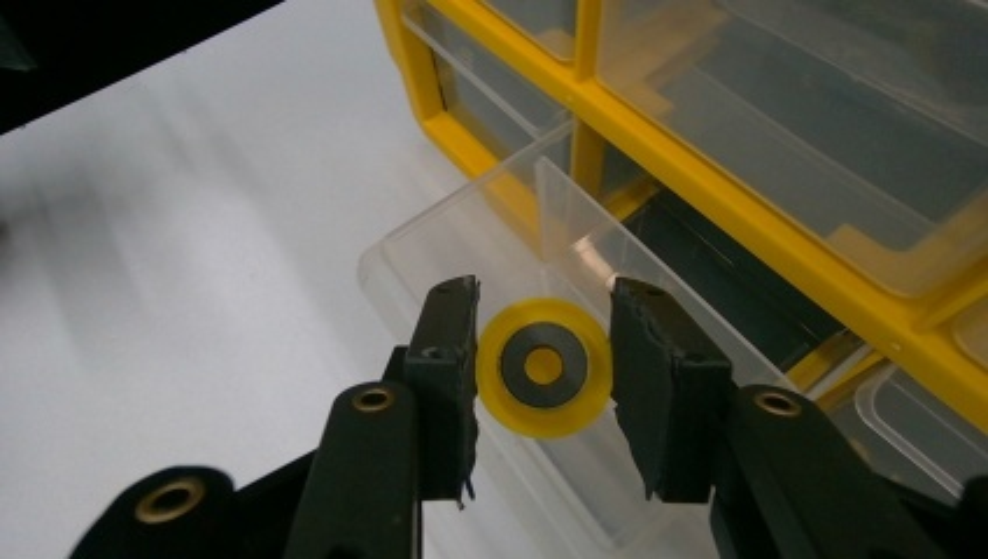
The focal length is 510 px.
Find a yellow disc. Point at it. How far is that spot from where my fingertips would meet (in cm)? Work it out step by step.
Where the fingertips would meet: pixel (533, 308), depth ≈ 11.2 cm
Yellow disc: pixel (537, 422), depth ≈ 8.6 cm
Ahead = object depth - fingertip depth = 8.6 - 11.2 = -2.6 cm
Right of the fingertips ≈ -0.1 cm
Down from the fingertips ≈ 1.8 cm
Straight-line distance = sqrt(ahead^2 + right^2 + down^2) = sqrt((-2.6)^2 + (-0.1)^2 + 1.8^2) = 3.2 cm
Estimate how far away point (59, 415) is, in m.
0.264
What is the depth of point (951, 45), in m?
0.085
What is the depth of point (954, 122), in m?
0.092
